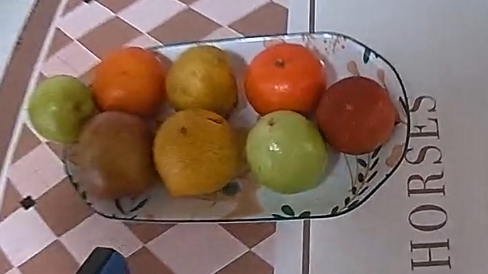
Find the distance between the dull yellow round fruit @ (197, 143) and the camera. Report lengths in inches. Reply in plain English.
Measured from the camera, the dull yellow round fruit @ (197, 143) is 12.3 in away.

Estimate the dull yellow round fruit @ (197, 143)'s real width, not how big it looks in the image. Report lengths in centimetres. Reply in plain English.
A gripper closing on the dull yellow round fruit @ (197, 143) needs an opening of about 5.9 cm.

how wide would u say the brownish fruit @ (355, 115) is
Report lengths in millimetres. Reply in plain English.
The brownish fruit @ (355, 115) is approximately 52 mm in width.

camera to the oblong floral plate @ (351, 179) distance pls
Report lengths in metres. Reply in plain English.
The oblong floral plate @ (351, 179) sits 0.346 m from the camera.

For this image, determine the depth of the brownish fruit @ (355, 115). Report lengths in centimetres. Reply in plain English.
The brownish fruit @ (355, 115) is at a depth of 32.2 cm.

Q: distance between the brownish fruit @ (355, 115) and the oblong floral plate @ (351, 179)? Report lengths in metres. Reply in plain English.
The distance of the brownish fruit @ (355, 115) from the oblong floral plate @ (351, 179) is about 0.052 m.

